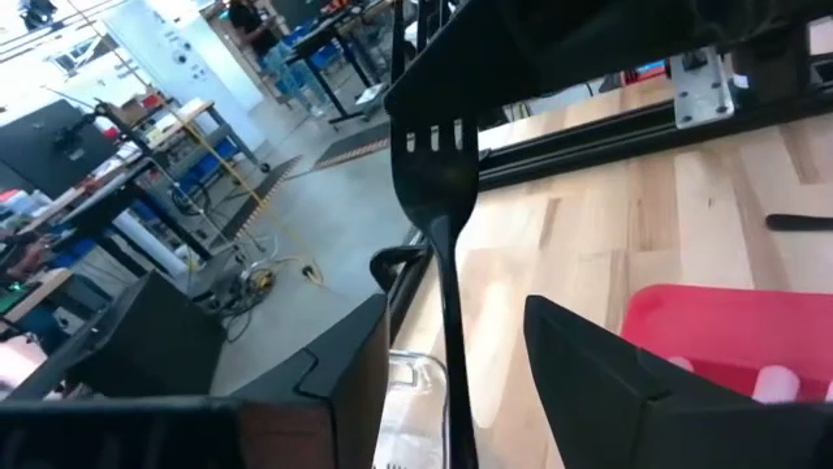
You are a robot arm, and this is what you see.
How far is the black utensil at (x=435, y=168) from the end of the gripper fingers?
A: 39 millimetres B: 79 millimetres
A: 39 millimetres
